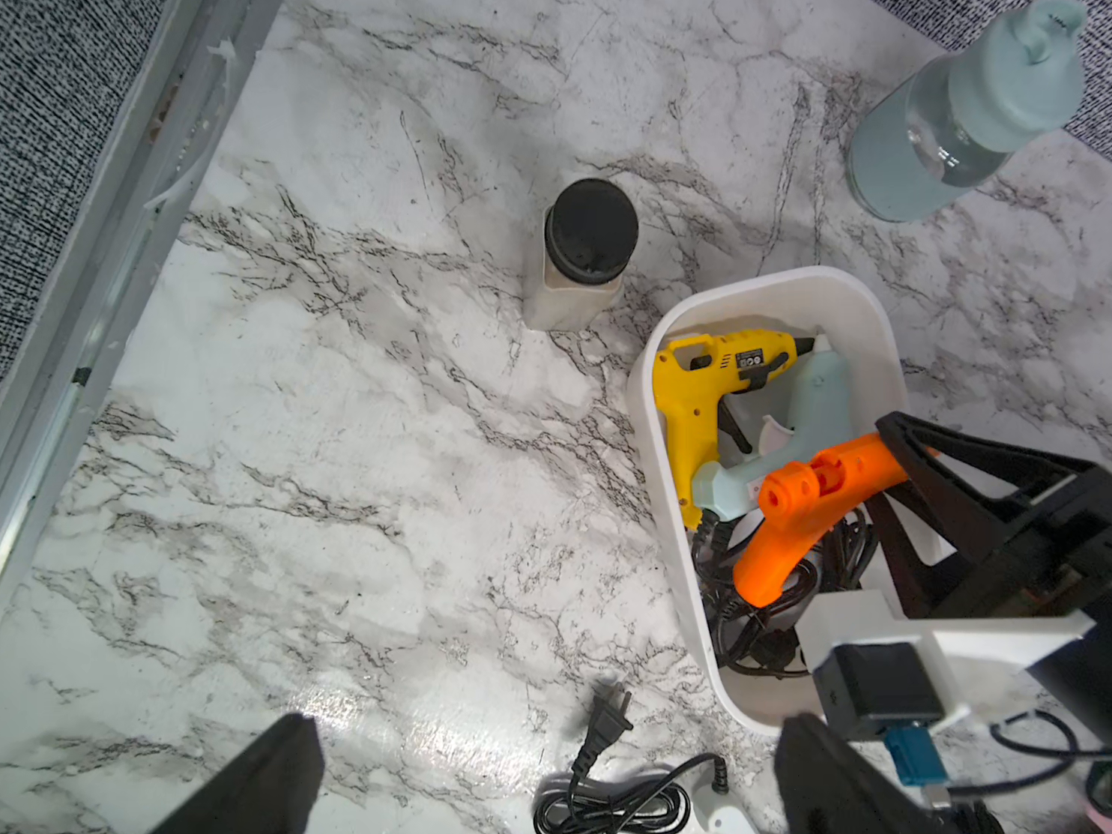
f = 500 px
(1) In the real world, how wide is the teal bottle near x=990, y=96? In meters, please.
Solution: 0.07m
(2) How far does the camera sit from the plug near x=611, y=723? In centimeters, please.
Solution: 32cm
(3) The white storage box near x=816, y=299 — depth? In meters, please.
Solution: 0.31m
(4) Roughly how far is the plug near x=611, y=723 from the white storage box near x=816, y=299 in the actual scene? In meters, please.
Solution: 0.28m
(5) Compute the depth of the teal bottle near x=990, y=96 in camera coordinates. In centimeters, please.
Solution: 28cm
